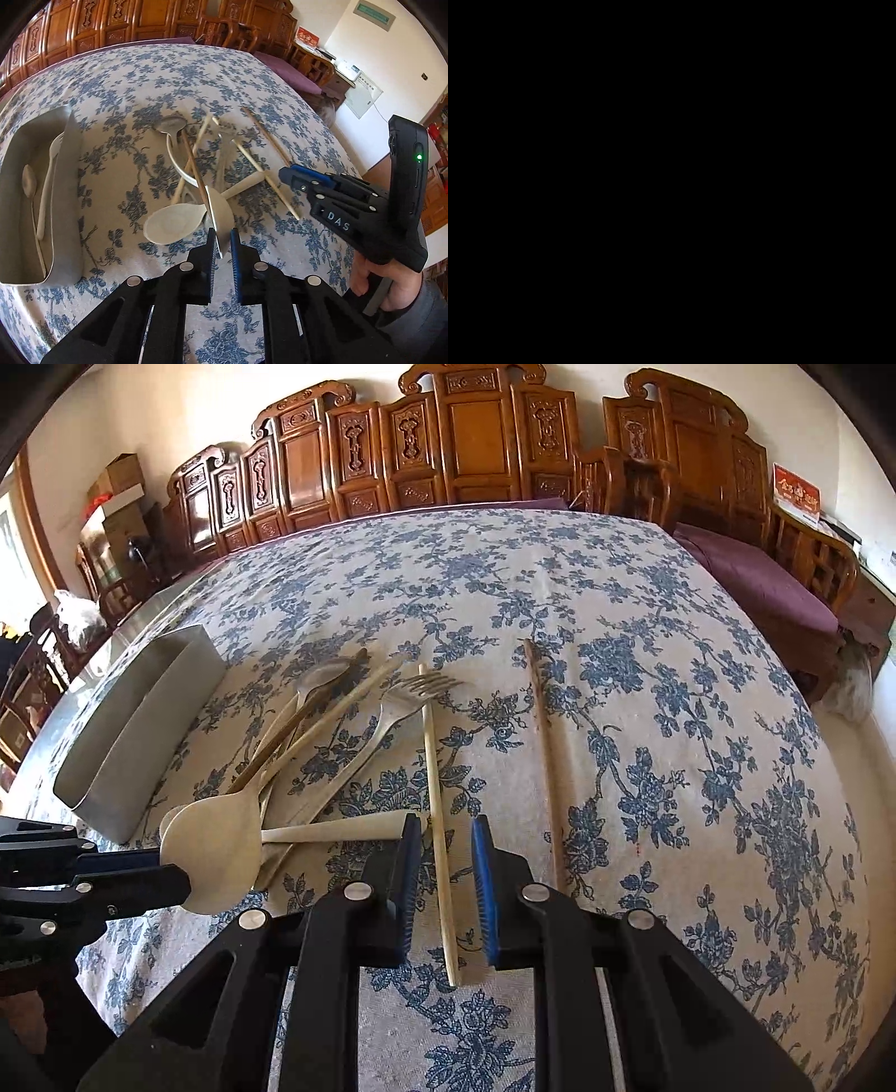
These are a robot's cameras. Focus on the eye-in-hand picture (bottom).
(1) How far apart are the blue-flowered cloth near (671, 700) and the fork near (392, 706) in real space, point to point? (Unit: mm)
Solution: 182 millimeters
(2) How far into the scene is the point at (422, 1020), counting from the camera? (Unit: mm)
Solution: 106 millimeters
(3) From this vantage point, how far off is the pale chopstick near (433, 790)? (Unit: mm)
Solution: 173 millimeters
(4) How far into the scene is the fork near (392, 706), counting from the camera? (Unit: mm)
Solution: 204 millimeters
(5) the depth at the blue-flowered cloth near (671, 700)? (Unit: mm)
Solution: 192 millimeters
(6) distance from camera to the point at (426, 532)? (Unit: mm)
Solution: 457 millimeters
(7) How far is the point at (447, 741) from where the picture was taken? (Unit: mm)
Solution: 194 millimeters
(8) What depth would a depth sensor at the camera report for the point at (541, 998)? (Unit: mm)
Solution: 51 millimeters
